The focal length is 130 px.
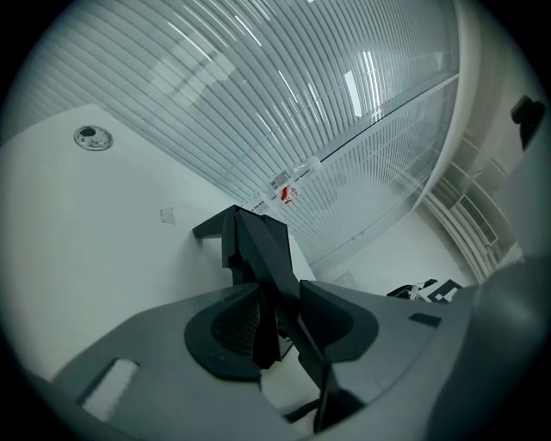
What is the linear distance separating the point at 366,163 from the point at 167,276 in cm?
71.8

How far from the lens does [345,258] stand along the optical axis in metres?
1.964

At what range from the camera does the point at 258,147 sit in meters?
0.317

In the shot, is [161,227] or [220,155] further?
[220,155]

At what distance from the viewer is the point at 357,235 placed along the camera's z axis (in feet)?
3.987

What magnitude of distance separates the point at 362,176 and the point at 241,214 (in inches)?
25.73

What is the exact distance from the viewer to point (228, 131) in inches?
10.16

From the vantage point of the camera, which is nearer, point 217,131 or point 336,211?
point 217,131

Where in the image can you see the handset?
(258,250)

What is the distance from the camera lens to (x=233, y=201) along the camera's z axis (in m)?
0.343

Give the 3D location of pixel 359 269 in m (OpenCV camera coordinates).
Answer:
(1.449, 0.867, 1.975)

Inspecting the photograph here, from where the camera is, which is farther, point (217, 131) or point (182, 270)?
point (217, 131)

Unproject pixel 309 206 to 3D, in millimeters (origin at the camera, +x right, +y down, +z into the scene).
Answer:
(150, -62, 583)

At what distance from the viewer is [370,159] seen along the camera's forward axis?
1.580 ft

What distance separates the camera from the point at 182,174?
0.221 meters

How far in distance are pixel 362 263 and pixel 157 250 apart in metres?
2.586

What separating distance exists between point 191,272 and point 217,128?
293 millimetres

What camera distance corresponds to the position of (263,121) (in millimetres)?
269
